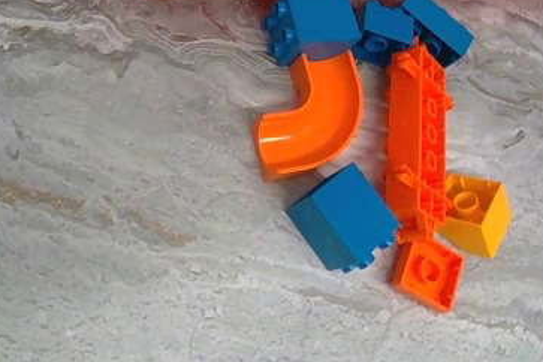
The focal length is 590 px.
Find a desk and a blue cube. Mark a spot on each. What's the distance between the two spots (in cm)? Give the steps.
Desk: at (0, 117), depth ≈ 27.0 cm
Blue cube: at (341, 217), depth ≈ 27.8 cm
Offset across the image ≈ 16.5 cm
Depth offset = 27.8 - 27.0 = 0.8 cm
Straight-line distance = sqrt(offset across the image^2 + depth offset^2) = sqrt(16.5^2 + 0.8^2) = 16.5 cm
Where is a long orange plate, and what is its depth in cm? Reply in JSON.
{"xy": [419, 132], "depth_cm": 30.8}
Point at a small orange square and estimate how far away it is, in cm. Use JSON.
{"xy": [427, 274], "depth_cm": 30.9}
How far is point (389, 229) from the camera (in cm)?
28.4
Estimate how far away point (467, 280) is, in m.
0.32
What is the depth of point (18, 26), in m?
0.29
